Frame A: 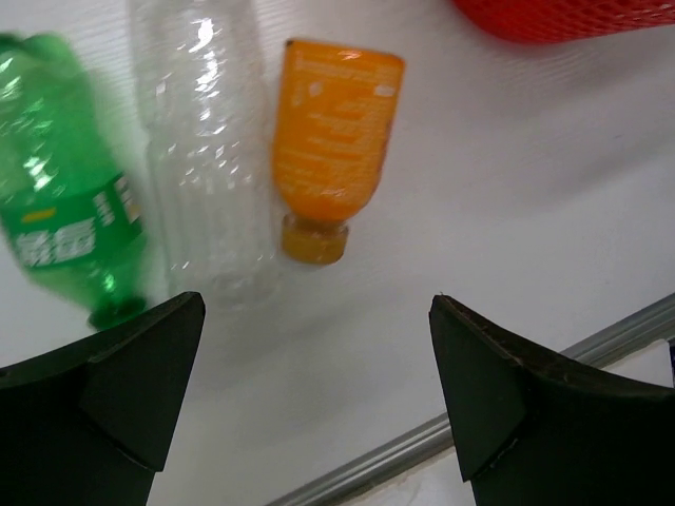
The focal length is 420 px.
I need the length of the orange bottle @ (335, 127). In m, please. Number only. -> 0.116
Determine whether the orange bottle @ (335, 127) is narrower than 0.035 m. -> No.
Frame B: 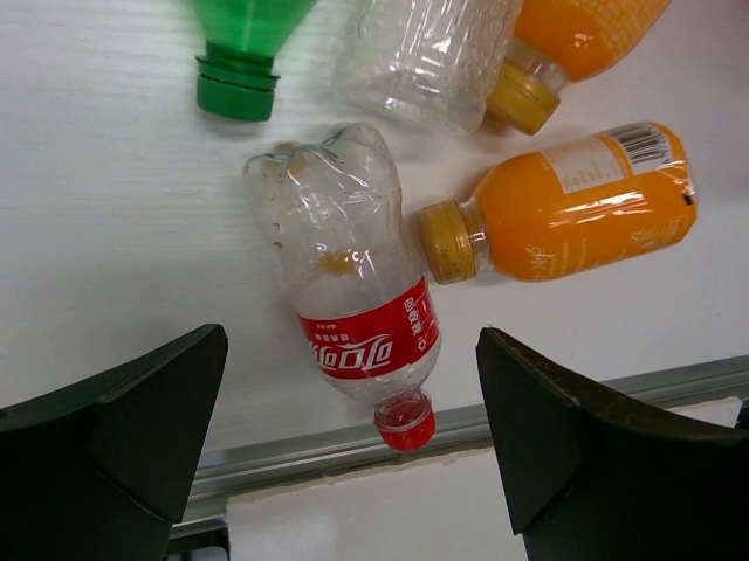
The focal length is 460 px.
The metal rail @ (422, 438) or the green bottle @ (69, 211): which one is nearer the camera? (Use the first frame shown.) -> green bottle
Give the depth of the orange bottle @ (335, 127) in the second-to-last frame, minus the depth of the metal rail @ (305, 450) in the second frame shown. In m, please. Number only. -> -0.066
